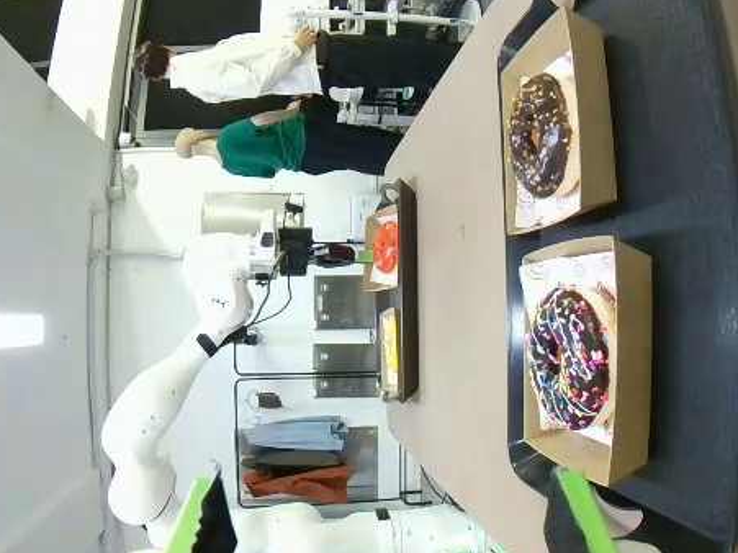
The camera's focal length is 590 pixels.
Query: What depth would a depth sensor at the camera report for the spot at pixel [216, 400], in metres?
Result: 4.15
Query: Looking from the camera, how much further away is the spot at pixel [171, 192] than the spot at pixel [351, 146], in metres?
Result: 1.24
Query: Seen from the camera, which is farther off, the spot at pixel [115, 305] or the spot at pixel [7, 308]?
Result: spot at pixel [115, 305]
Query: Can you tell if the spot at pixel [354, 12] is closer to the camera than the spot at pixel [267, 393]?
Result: Yes.
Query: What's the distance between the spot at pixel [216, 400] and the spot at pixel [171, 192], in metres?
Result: 1.58
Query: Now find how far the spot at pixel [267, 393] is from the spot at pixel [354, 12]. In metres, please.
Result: 2.65
